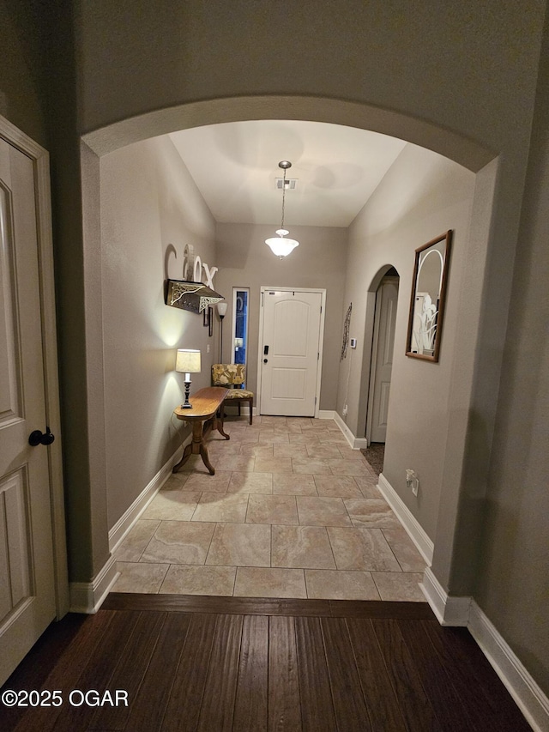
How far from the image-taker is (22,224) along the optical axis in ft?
3.85

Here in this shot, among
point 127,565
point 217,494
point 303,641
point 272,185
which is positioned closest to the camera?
point 303,641

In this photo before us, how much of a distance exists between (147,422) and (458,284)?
2.33m

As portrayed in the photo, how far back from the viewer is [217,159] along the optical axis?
9.68 feet

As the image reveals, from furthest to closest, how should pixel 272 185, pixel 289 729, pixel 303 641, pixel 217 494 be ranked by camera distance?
pixel 272 185
pixel 217 494
pixel 303 641
pixel 289 729

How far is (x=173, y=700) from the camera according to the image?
1164 millimetres

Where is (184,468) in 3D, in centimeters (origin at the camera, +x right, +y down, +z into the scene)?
(-90, 103, 309)

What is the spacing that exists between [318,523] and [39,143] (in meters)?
2.64

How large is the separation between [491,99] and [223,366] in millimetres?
4058

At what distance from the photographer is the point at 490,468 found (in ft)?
4.73

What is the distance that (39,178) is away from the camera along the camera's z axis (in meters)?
1.23

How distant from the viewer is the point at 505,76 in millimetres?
1255

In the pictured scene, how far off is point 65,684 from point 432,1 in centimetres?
305

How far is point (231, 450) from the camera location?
3605 millimetres

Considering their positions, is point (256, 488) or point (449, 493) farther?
point (256, 488)

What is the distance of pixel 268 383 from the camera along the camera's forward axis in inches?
199

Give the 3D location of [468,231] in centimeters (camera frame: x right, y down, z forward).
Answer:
(99, -69, 156)

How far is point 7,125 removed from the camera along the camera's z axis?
1.07 m

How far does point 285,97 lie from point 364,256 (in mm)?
2809

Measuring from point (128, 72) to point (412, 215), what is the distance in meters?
2.07

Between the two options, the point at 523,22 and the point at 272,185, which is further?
the point at 272,185

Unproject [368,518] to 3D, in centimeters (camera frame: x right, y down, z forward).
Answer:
(73, 118, 237)

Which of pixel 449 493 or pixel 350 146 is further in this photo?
pixel 350 146
